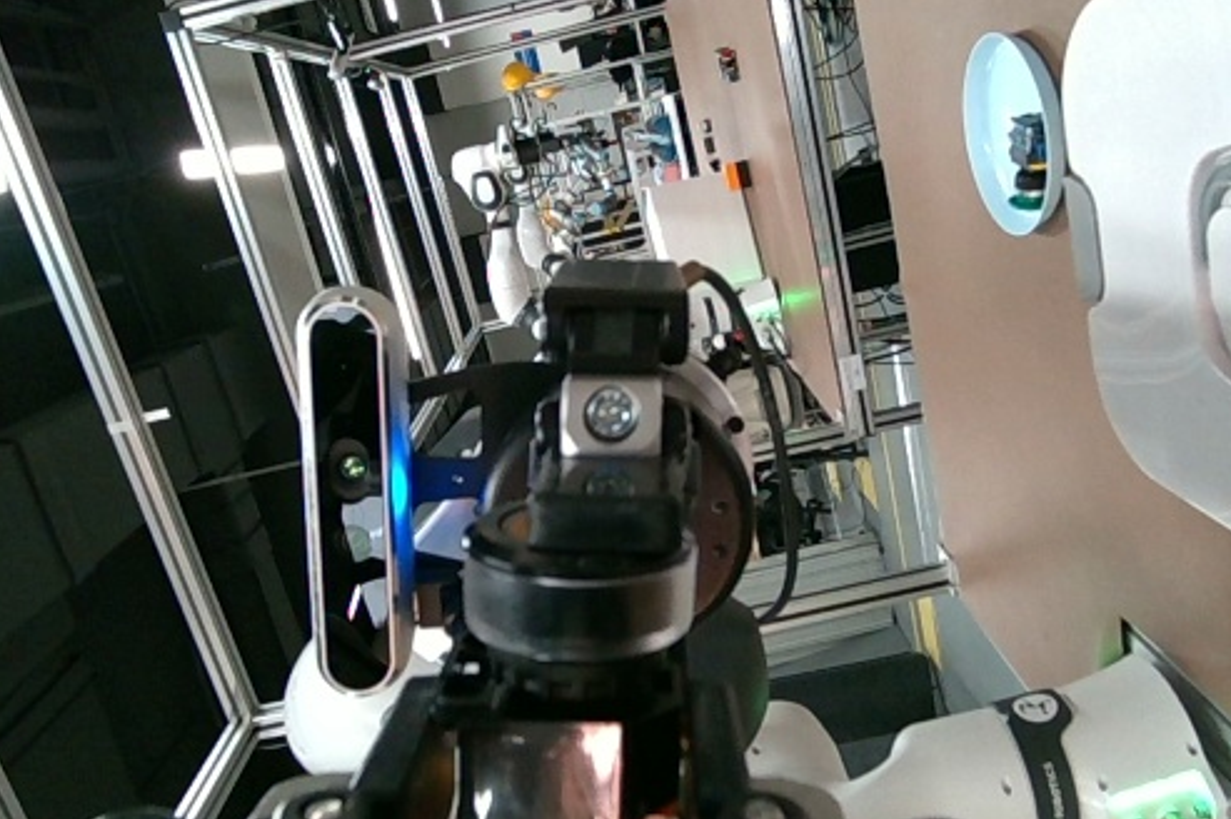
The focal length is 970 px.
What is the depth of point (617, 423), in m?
0.173
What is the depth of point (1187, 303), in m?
0.395
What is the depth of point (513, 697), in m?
0.142
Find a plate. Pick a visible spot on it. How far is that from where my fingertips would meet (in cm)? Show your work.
Where the fingertips would meet: at (574, 737), depth ≈ 16.4 cm
Plate: at (1007, 76), depth ≈ 83.8 cm
Forward = object depth - fingertip depth = 83.8 - 16.4 = 67.4 cm
Right of the fingertips ≈ 33.3 cm
Down from the fingertips ≈ -33.0 cm
Total distance = √(forward² + right² + down²) = √(67.4² + 33.3² + (-33.0)²) = 82.1 cm
